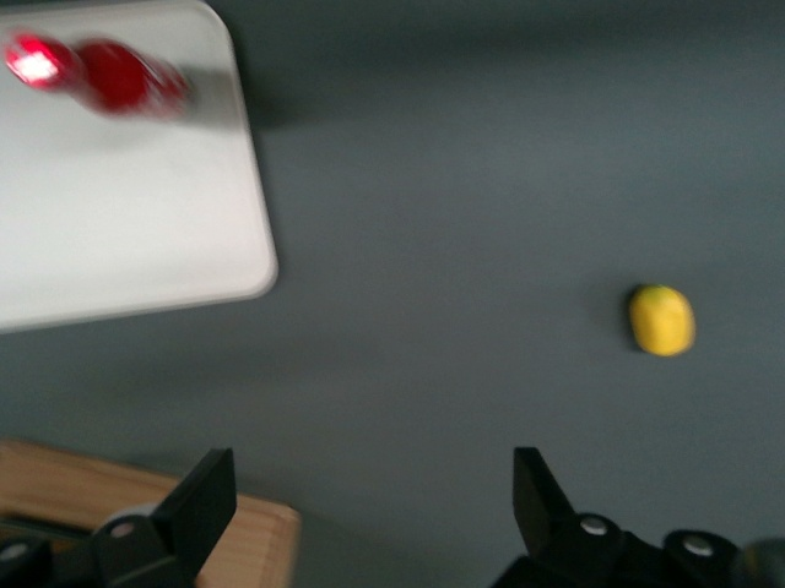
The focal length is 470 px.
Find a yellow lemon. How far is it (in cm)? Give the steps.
Position in the image: (662, 321)
Endpoints: (659, 284), (659, 357)
Size in the image = 357 - 284 = 73 px
True size ≈ 7.8 cm
Depth = focal length × true size / size in the image = 470 × 7.8 / 73 = 50.2 cm
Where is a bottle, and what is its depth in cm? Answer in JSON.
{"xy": [109, 74], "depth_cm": 30.1}
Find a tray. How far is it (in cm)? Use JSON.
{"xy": [123, 207], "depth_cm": 44.4}
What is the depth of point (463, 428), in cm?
55.5
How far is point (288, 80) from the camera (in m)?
0.424
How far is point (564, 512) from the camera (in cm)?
10.3
